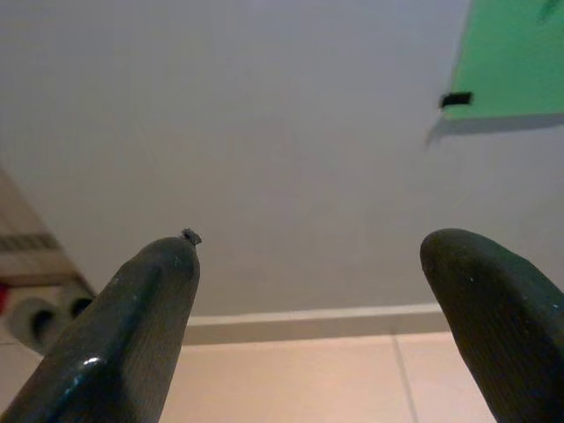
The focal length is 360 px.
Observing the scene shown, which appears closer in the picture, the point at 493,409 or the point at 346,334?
the point at 493,409

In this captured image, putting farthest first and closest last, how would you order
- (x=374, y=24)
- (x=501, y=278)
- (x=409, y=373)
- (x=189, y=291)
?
1. (x=409, y=373)
2. (x=374, y=24)
3. (x=189, y=291)
4. (x=501, y=278)

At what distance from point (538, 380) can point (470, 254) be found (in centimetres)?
2.8

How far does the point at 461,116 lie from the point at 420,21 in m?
0.151

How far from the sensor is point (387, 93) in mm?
493

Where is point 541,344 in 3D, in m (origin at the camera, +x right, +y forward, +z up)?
(0.043, 0.060, -0.022)

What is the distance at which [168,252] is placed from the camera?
83 millimetres

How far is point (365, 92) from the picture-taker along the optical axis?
1.618 feet

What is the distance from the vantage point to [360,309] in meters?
0.870

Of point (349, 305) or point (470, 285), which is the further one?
point (349, 305)

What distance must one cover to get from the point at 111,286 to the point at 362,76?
471mm

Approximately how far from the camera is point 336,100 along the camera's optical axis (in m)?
0.504

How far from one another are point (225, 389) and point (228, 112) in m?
0.625

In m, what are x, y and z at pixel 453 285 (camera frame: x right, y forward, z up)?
(0.040, 0.085, -0.017)

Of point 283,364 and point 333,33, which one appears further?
point 283,364

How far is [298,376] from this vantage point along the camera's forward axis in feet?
2.736

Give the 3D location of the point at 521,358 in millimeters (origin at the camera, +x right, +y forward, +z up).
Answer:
(42, 64, -26)

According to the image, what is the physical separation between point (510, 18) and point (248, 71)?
12.55 inches

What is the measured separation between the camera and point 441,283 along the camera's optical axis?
0.298ft

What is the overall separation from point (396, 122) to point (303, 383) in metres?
0.613

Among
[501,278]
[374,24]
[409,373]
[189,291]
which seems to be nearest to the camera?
[501,278]

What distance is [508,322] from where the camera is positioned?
0.219 feet

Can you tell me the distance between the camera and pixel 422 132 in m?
0.533
